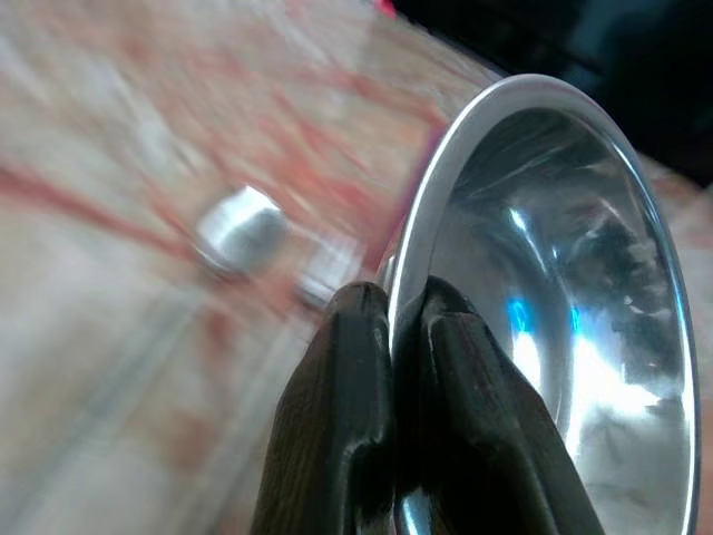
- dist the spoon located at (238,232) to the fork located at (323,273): 52 millimetres.
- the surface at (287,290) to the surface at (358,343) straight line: 169 millimetres.
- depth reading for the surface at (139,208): 229 millimetres.
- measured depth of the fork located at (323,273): 248 millimetres.
